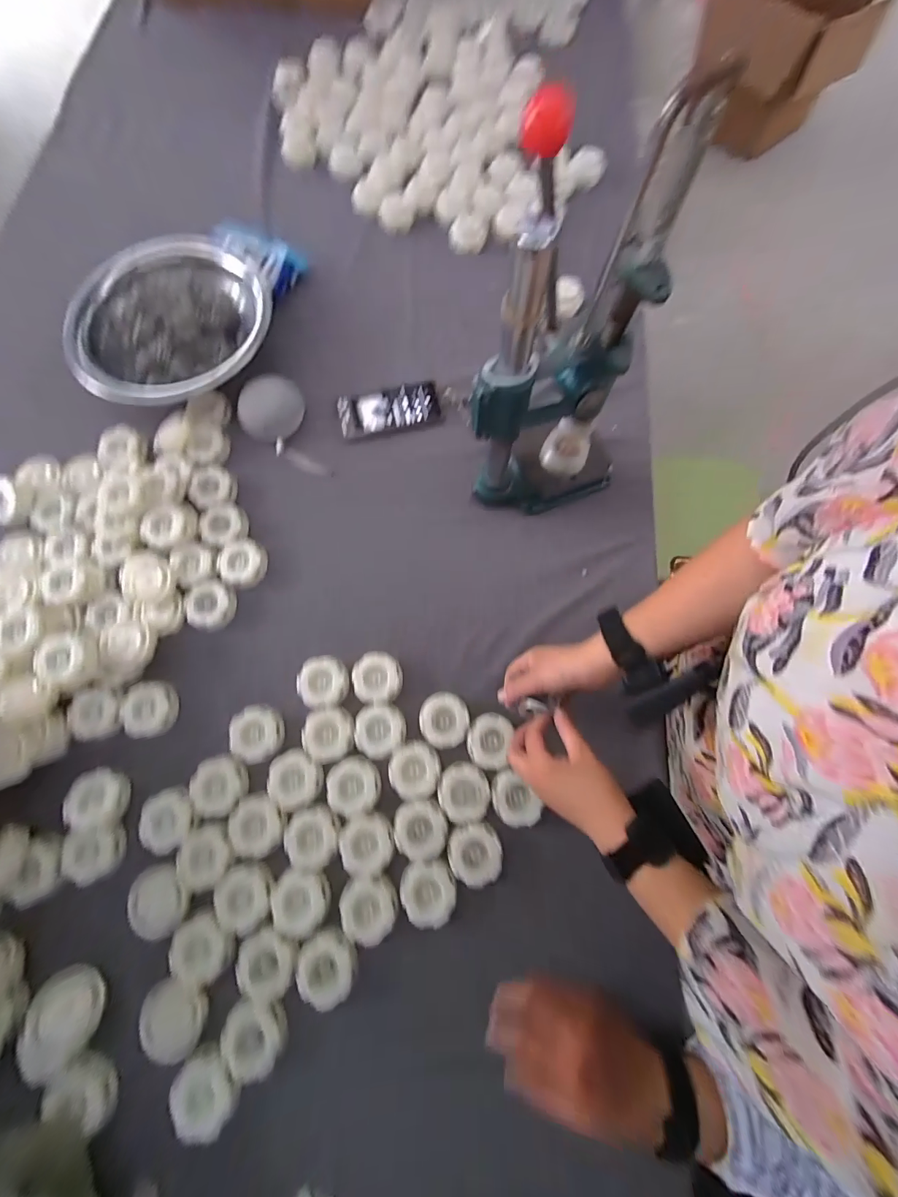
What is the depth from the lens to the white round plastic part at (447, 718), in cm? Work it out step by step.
Edges: (444, 693), (444, 750)
Physical size across the line of sight ≈ 7.6 cm
Apparent size = 750 − 693 = 57 px
Focal length ≈ 420 px
Depth = focal length × physical size / apparent size = 420 × 7.6 / 57 = 56.0 cm
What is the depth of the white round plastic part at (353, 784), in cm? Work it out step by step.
Edges: (352, 756), (352, 818)
Physical size across the line of sight ≈ 8.4 cm
Apparent size = 818 − 756 = 62 px
Depth = focal length × physical size / apparent size = 420 × 8.4 / 62 = 56.9 cm
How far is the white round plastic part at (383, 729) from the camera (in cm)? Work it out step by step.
Edges: (379, 705), (379, 761)
Physical size across the line of sight ≈ 7.5 cm
Apparent size = 761 − 705 = 56 px
Depth = focal length × physical size / apparent size = 420 × 7.5 / 56 = 56.2 cm
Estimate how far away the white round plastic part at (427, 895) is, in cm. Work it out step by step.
Edges: (427, 861), (427, 929)
Physical size across the line of sight ≈ 8.8 cm
Apparent size = 929 − 861 = 68 px
Depth = focal length × physical size / apparent size = 420 × 8.8 / 68 = 54.4 cm
